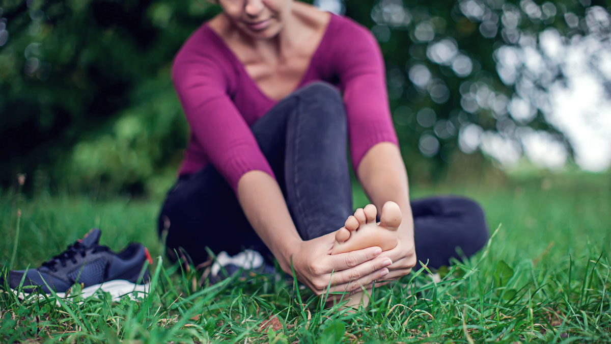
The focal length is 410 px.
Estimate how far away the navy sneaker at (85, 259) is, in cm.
99.6
